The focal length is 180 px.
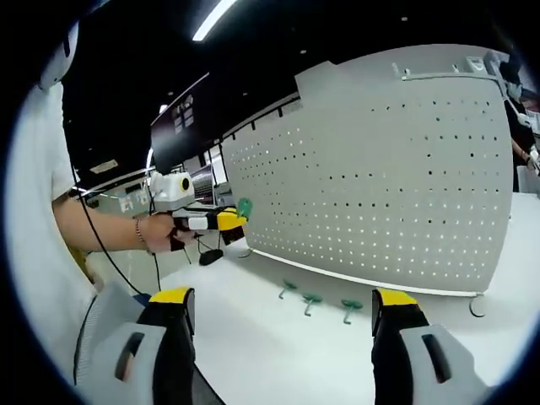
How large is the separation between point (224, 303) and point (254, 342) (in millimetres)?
149

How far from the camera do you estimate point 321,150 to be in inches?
12.37

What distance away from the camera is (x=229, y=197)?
315.2 centimetres

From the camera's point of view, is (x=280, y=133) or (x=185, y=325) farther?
(x=280, y=133)

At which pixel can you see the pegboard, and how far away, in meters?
(379, 194), 0.266 meters

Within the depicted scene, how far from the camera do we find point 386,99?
0.657 ft

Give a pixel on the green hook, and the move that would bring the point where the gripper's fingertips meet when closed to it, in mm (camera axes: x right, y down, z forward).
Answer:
(244, 207), offset (-70, -55, 160)

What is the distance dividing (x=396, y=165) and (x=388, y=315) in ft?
0.781

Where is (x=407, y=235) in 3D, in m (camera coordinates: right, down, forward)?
(0.216, 0.048, 0.247)

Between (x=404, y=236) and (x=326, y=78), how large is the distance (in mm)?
3011

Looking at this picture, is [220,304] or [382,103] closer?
[382,103]

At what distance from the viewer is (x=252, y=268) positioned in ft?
1.670

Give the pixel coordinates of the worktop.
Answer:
(253,337)

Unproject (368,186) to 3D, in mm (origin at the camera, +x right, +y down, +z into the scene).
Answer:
(149, -35, 276)

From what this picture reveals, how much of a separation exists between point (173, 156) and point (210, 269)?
0.651 m

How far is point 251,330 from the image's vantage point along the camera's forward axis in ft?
0.915

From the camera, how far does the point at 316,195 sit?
0.357 metres

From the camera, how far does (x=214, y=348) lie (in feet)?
0.769

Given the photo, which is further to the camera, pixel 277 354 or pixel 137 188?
pixel 137 188

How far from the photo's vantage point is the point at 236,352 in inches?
8.97
